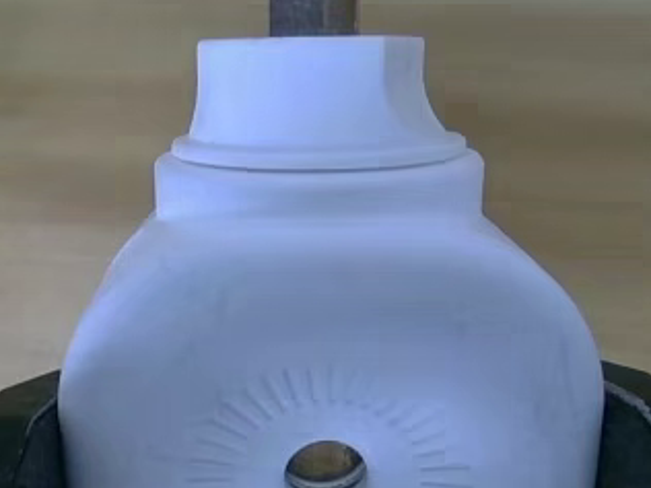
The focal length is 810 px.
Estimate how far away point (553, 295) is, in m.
0.081
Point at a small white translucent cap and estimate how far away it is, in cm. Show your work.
Position in the image: (285, 103)
Edge pixels: (317, 38), (320, 170)
Size in the image = sqrt((320 - 317)**2 + (170 - 38)**2) = 132 px
Physical size ~ 1.3 cm
Depth = focal length * physical size / size in the image = 810 * 1.3 / 132 = 8.0 cm
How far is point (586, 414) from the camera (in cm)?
8.3
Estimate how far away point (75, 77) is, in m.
0.152
